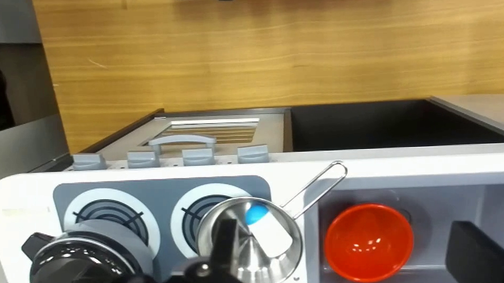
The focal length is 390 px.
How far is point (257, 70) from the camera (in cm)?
88.6
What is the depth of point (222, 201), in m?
0.426
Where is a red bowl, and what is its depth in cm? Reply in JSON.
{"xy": [370, 235], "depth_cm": 50.6}
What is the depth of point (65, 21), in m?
0.869
